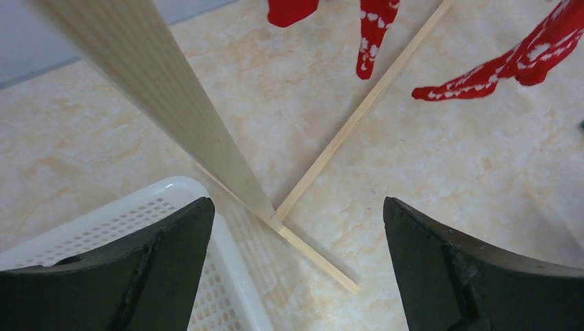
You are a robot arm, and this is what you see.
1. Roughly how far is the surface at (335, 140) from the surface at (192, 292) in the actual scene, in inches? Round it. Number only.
14
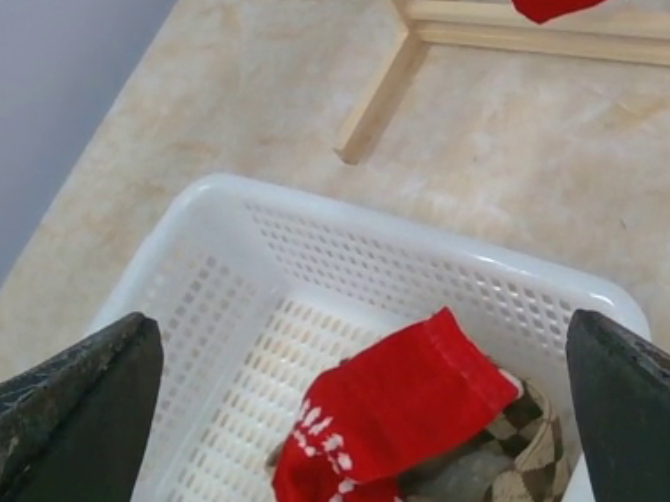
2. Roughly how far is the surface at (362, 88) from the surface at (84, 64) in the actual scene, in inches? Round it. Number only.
15
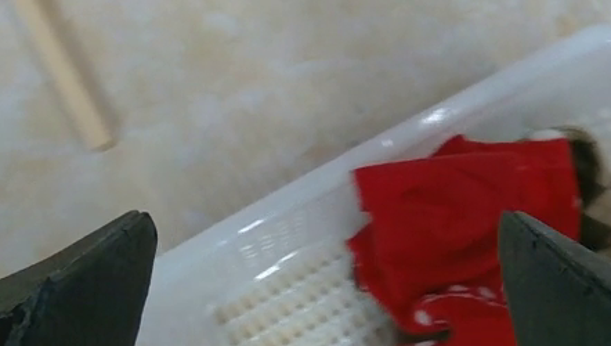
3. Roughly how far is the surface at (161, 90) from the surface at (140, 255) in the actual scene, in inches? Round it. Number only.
11
